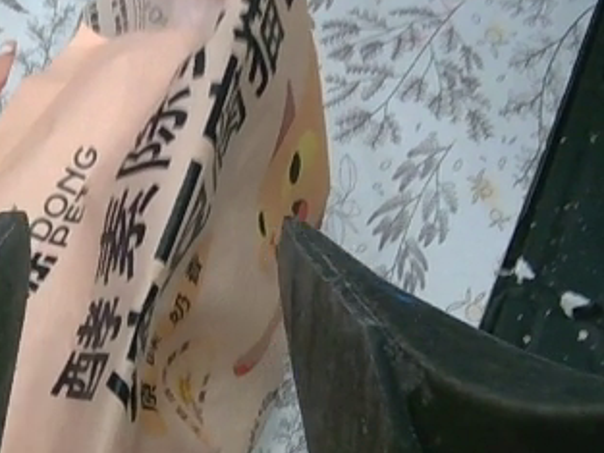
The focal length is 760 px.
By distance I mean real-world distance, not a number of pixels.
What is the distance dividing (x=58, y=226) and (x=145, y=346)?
5.1 cm

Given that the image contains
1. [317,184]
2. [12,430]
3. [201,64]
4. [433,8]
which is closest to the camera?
[12,430]

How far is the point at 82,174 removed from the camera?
20.8 cm

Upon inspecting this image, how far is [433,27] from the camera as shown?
432 mm

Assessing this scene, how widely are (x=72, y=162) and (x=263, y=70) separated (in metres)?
0.06

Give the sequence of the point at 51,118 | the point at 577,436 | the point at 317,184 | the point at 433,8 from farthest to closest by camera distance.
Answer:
1. the point at 433,8
2. the point at 317,184
3. the point at 51,118
4. the point at 577,436

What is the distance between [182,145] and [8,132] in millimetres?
84

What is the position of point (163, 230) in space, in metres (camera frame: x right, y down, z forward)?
(-0.031, 0.001, 0.166)

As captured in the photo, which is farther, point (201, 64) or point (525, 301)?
point (525, 301)

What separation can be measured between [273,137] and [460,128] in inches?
8.18

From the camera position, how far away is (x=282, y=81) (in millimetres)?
222

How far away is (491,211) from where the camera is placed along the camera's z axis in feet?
1.30

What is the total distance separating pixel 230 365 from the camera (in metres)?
0.23

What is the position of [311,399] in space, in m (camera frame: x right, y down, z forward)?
(0.001, 0.027, 0.126)

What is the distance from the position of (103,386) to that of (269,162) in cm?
9.5

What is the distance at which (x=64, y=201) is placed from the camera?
0.20 meters

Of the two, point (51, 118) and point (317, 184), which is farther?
point (317, 184)

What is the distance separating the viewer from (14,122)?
22.9cm

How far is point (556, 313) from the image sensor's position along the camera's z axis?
38.7 centimetres

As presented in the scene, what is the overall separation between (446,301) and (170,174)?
9.07 inches

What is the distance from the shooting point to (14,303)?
13.5 centimetres

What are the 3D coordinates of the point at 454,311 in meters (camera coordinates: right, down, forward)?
(0.068, 0.038, 0.375)

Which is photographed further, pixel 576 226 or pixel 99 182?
pixel 576 226
